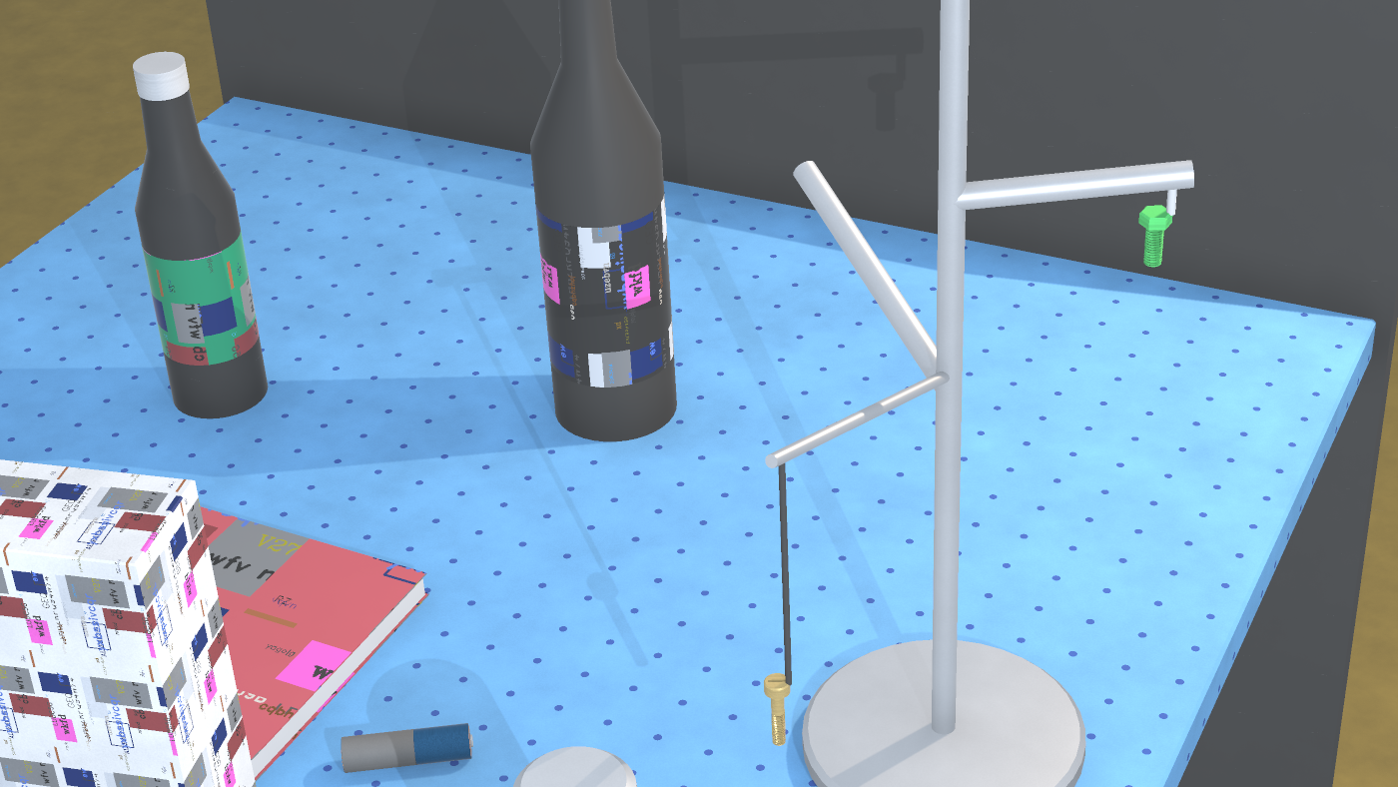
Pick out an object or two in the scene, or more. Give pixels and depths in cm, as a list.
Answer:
- bottle [194,254]: 142.9 cm

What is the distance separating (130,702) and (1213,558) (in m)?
0.642

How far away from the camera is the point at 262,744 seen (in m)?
1.216

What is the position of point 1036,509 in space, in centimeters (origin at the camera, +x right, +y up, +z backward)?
(19.5, -6.7, -137.7)

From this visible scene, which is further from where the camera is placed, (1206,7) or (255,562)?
(1206,7)

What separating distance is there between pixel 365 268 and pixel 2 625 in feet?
2.374

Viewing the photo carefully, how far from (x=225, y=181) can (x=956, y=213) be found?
569 millimetres

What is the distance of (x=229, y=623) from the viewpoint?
4.261ft

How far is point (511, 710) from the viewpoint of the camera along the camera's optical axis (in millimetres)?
1252

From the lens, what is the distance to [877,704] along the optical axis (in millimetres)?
1223

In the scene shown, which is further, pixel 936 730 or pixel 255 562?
pixel 255 562

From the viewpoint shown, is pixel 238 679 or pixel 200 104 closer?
pixel 238 679

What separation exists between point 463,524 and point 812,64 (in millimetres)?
432

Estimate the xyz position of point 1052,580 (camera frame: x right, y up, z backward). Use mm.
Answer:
(196, -104, -1322)

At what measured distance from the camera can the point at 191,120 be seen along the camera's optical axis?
1.406 metres

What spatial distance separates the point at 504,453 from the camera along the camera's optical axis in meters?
1.448

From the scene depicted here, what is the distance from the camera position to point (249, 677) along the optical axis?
1260 millimetres

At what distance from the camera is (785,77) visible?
5.354 ft
